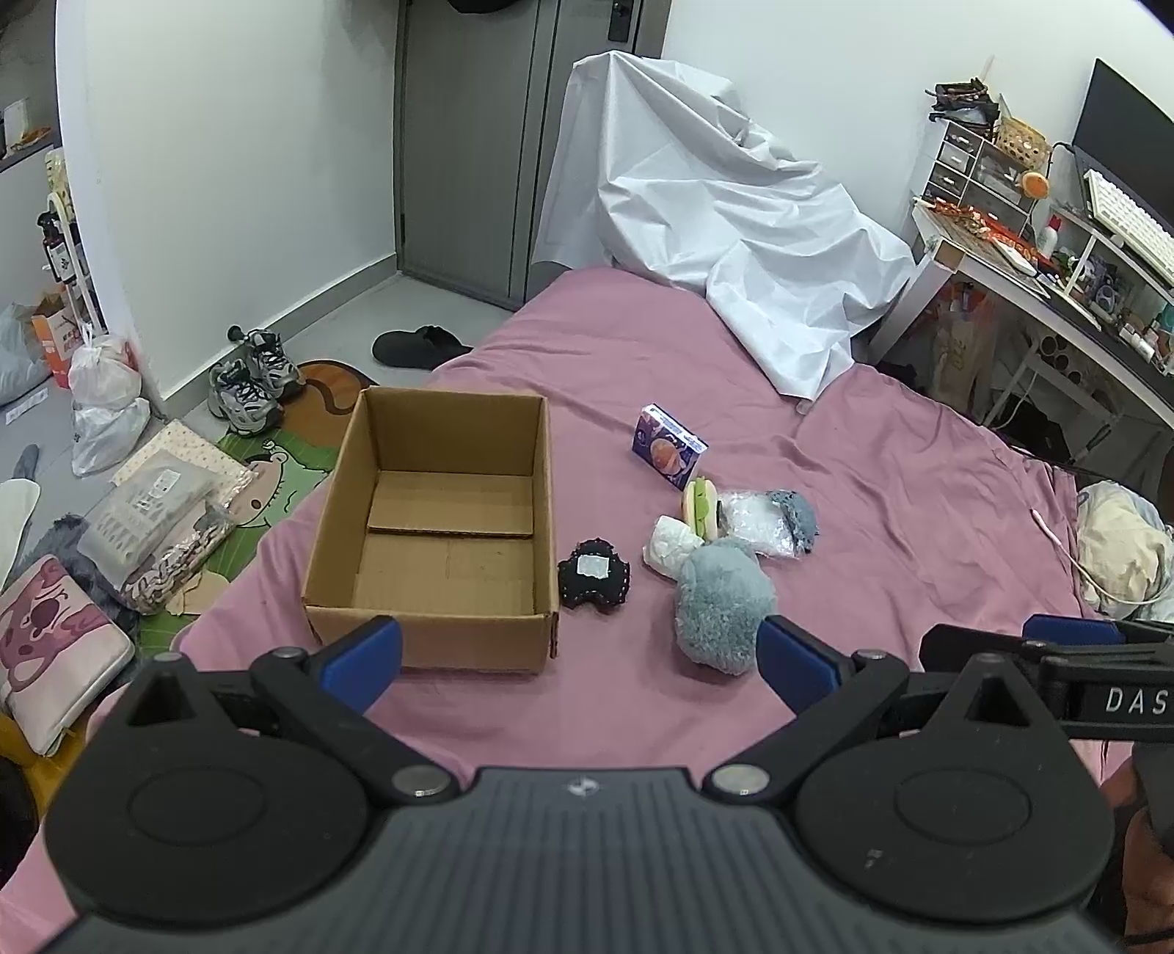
* **breadth of the small blue carton:** 0.068 meters
* **lens-to-small blue carton distance:** 0.493 meters
* **camera proximity the white sheet seen at (666,183) vs the fluffy grey-blue plush:** the fluffy grey-blue plush
